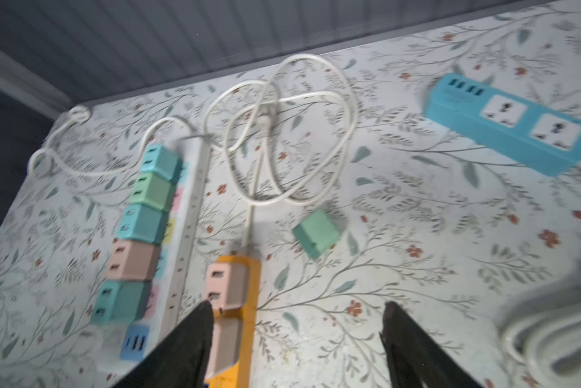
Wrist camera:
The Euclidean distance from the gripper fingertips to the mint green plug @ (317, 233) is 16.4 cm.
Lining my fingers up with the blue power strip @ (530, 132) takes a sideways move of 25.4 cm right.
Counting only the direction the gripper points, the blue power strip @ (530, 132) is ahead of the jaw tips by 18.1 cm.
Measured in the wrist cam image, the blue power strip @ (530, 132)'s vertical distance from the end effector's aim line is 3.4 cm up.
